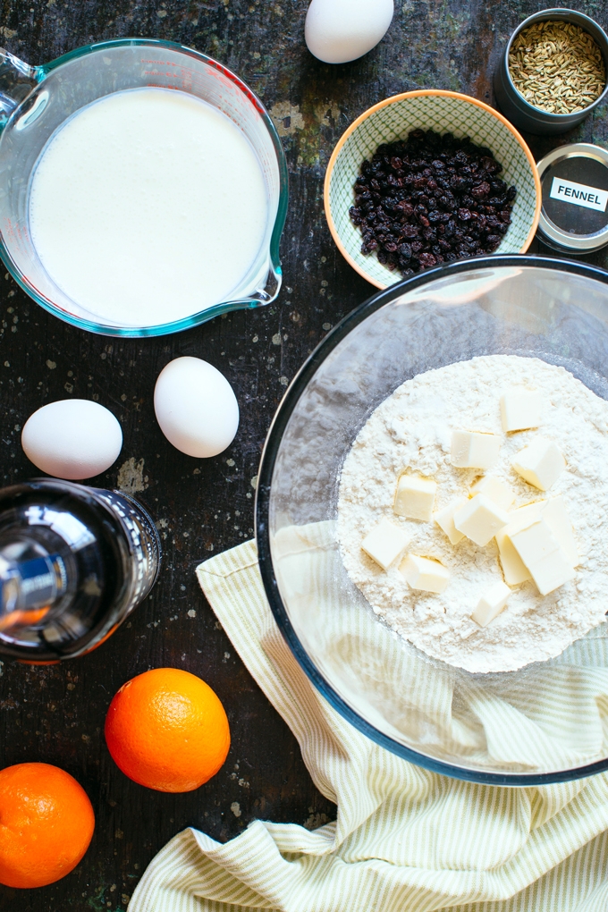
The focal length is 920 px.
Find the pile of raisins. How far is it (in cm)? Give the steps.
Location: (430, 202)
Opposite edges: (350, 214), (514, 190)
Size in the image = √((514 − 350)² + (214 − 190)²) = 166 px
Actual size ≈ 9.2 cm
Distance from the camera = focal length × actual size ÷ size in the image = 920 × 9.2 ÷ 166 = 51.0 cm
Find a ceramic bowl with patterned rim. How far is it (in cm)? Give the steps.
Location: (441, 122)
Opposite edges: (325, 184), (528, 149)
Size in the image = √((528 − 325)² + (184 − 149)²) = 206 px
Actual size ≈ 11.4 cm
Distance from the camera = focal length × actual size ÷ size in the image = 920 × 11.4 ÷ 206 = 50.9 cm
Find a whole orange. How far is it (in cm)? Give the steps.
Location: (168, 730)
Opposite edges: (122, 687), (214, 775)
Size in the image = √((214 − 122)² + (775 − 687)²) = 127 px
Actual size ≈ 6.7 cm
Distance from the camera = focal length × actual size ÷ size in the image = 920 × 6.7 ÷ 127 = 48.5 cm
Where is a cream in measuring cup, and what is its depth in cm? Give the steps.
Location: (147, 206)
Opposite edges: (37, 252), (257, 161)
Size in the image = √((257 − 37)² + (252 − 161)²) = 238 px
Actual size ≈ 12.6 cm
Distance from the camera = focal length × actual size ÷ size in the image = 920 × 12.6 ÷ 238 = 48.7 cm
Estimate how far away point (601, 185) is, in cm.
52.4
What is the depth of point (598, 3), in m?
0.522
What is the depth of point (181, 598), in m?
0.525
